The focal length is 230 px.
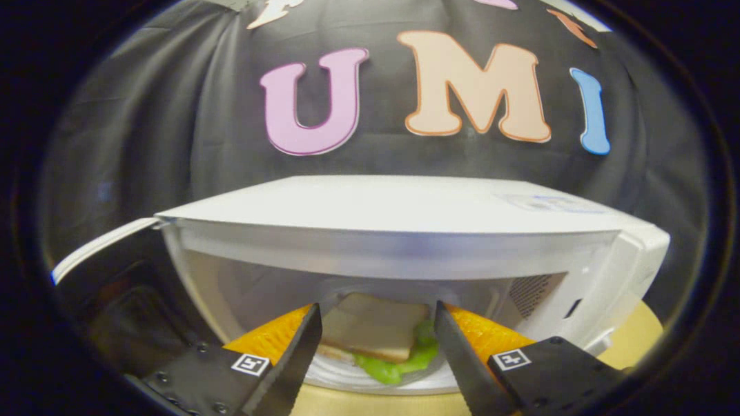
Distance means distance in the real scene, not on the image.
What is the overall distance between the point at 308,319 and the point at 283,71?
24.23 inches

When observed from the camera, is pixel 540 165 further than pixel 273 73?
No

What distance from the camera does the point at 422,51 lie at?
37.7cm

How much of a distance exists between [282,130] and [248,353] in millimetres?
525

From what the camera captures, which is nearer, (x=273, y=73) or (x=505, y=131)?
(x=505, y=131)

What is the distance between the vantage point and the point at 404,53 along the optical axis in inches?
15.29

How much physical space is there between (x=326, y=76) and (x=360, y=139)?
20.8 centimetres

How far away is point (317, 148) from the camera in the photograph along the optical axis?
47.6 cm

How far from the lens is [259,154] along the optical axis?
19.55 inches

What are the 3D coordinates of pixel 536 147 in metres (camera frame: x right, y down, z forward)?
(0.373, -0.158, 0.380)

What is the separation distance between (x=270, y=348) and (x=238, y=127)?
604 mm

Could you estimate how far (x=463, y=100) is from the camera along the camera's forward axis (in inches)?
15.31

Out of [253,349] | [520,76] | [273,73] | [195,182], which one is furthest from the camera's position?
[195,182]

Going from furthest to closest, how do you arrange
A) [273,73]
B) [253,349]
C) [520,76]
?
[273,73], [520,76], [253,349]

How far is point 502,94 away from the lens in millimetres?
365

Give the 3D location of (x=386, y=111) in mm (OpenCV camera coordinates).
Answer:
(34, -233, 429)

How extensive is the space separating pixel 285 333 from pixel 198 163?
685 mm

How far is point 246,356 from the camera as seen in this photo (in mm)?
66

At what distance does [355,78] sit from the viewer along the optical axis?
1.390 feet

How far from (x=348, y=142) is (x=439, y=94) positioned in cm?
23.0

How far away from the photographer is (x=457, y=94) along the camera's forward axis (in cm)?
38.4

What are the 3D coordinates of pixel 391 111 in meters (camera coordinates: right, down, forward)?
(0.045, -0.232, 0.427)

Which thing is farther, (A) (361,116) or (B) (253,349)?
(A) (361,116)
